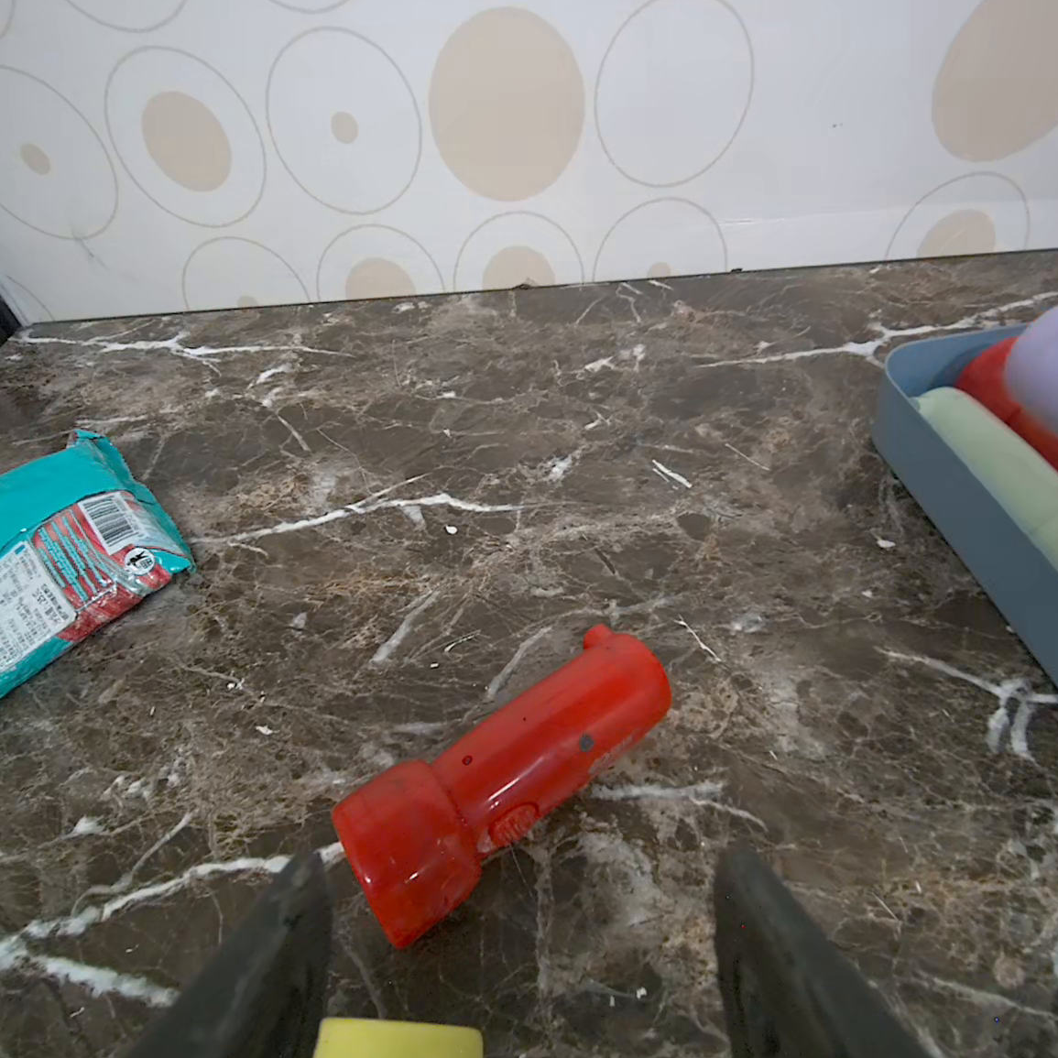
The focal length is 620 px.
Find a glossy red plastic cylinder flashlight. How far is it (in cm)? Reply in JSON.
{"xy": [432, 816], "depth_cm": 18.6}
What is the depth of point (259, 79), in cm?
40.8
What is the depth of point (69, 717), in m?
0.265
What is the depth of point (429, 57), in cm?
39.9
